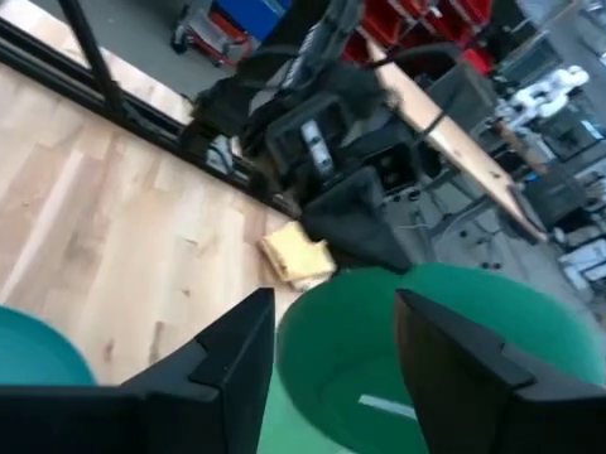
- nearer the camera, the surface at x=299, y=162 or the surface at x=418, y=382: The surface at x=418, y=382.
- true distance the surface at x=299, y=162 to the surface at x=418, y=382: 22.2 cm.
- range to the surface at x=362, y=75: 36.4 cm.
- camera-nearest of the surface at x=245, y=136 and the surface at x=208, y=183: The surface at x=245, y=136.
